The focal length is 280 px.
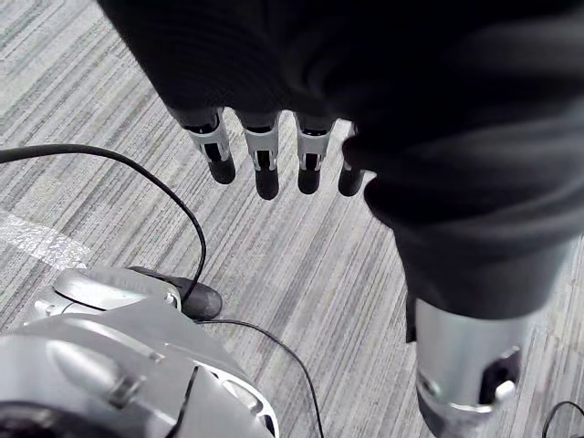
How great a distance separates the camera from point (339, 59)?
0.068m

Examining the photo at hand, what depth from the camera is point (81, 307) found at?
241 millimetres

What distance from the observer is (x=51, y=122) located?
0.519m

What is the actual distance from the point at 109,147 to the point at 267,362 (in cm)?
53.5

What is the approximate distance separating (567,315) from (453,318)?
41.06 inches

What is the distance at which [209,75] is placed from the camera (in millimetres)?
78

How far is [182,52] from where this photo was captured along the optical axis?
2.82 inches

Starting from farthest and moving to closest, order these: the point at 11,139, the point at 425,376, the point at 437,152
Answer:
1. the point at 11,139
2. the point at 425,376
3. the point at 437,152

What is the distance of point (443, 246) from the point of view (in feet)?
0.282

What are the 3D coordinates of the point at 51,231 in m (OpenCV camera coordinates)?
(-0.453, 0.005, 0.503)

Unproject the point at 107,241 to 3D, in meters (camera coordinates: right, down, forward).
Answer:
(-0.365, 0.024, 0.524)

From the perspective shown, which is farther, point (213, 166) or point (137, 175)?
point (137, 175)

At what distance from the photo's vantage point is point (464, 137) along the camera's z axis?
0.217 ft

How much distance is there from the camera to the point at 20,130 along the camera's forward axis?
0.504m

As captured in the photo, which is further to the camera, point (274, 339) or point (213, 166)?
point (274, 339)

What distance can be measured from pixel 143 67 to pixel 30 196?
61.2 centimetres

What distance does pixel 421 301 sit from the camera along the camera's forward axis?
0.114 m

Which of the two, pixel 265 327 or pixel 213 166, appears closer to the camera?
pixel 213 166

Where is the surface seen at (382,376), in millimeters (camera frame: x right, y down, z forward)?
(187, 337, 633)

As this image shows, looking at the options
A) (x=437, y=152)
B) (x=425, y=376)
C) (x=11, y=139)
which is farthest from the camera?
(x=11, y=139)

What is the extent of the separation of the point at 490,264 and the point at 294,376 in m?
0.583

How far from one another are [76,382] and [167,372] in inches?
1.58

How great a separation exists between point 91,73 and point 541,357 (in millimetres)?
1298
